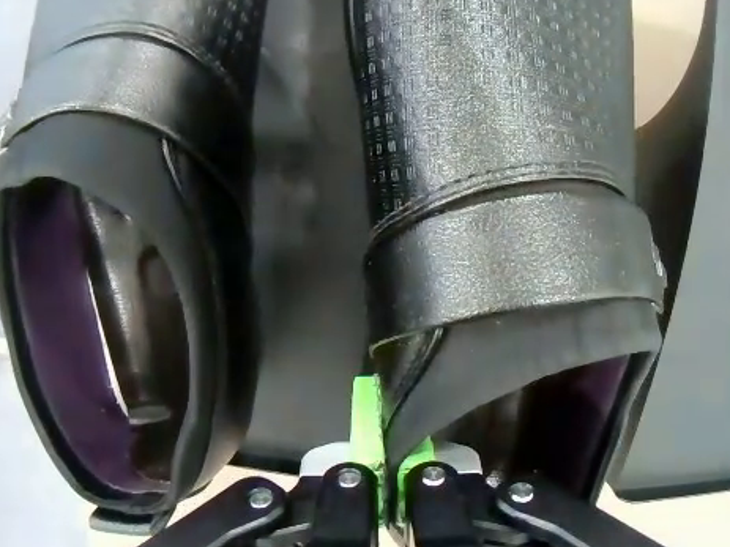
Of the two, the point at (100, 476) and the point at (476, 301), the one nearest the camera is the point at (476, 301).
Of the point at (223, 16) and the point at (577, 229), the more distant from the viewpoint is the point at (223, 16).
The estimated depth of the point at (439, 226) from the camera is 0.104 m.
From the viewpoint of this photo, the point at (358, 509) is 0.098 m away.
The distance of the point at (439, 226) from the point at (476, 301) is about 0.016 m.
